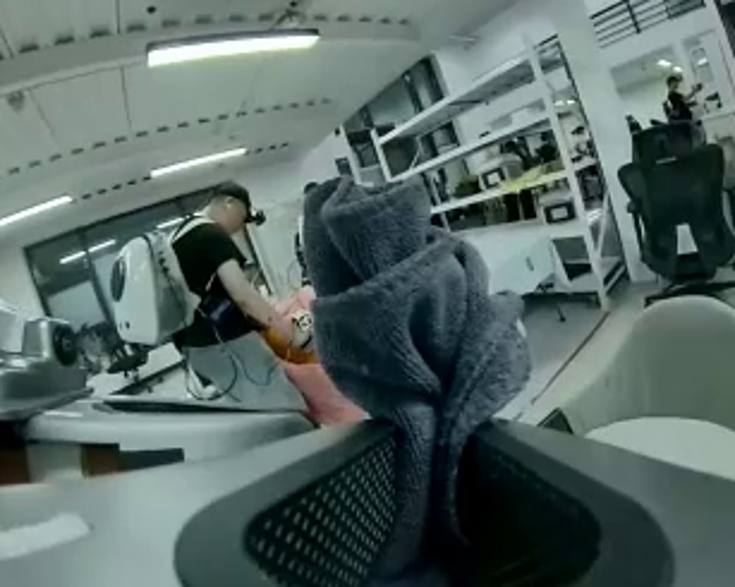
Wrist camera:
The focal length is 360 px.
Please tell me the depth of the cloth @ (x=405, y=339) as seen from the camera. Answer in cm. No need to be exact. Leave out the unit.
10
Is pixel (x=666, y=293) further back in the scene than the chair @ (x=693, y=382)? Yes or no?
yes
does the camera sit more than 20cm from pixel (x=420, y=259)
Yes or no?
no
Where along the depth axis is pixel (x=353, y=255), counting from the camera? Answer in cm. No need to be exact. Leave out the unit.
10
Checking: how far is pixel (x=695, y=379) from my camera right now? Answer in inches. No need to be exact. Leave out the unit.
22
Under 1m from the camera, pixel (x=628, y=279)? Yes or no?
no
